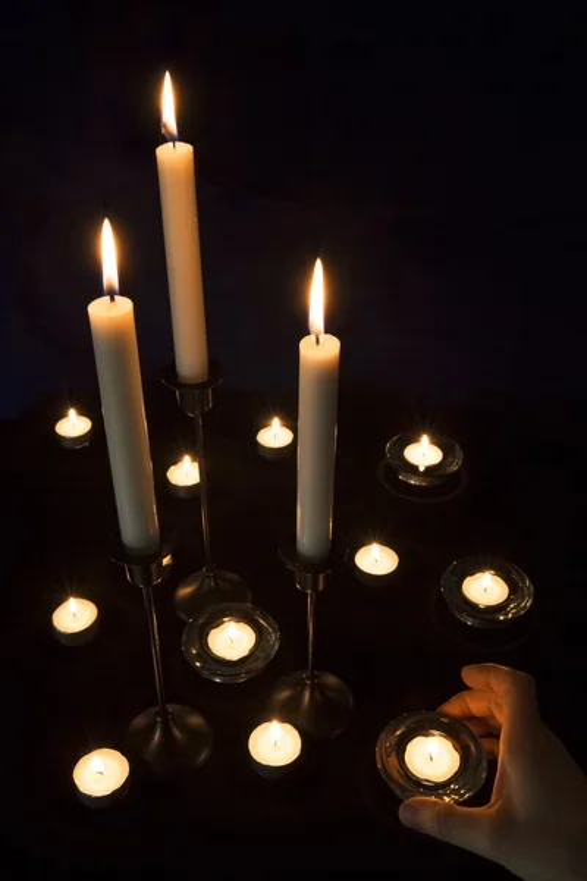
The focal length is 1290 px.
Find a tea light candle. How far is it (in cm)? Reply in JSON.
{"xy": [101, 777], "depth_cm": 82.1}
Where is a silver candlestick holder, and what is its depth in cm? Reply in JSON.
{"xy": [209, 576], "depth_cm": 95.5}
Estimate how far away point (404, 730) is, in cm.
83.5
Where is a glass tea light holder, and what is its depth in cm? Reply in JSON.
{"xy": [430, 756], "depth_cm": 82.3}
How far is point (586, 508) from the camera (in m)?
1.044
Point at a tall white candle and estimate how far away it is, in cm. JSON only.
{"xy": [124, 408], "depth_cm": 71.8}
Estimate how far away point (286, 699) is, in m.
0.874
